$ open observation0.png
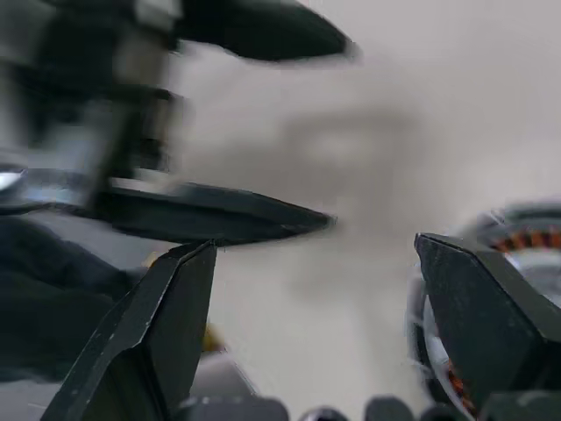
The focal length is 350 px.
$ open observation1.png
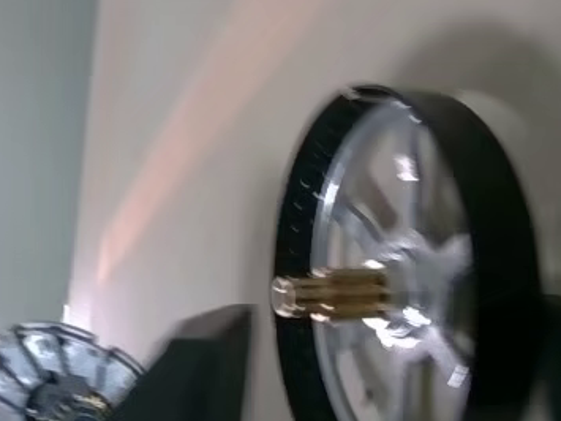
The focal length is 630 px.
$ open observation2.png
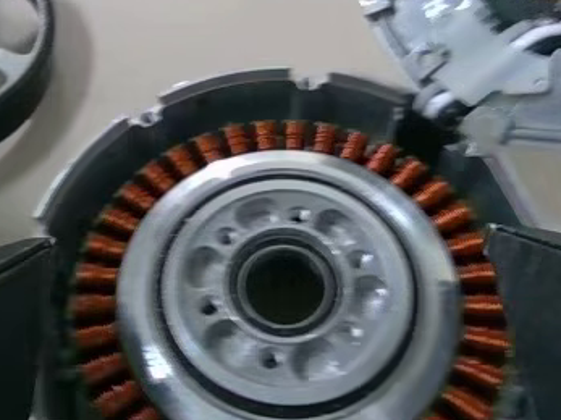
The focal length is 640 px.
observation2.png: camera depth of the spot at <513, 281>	10 centimetres
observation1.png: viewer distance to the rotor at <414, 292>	13 centimetres
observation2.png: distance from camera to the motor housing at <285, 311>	12 centimetres
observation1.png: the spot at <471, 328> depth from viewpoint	10 centimetres
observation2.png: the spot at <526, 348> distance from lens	9 centimetres
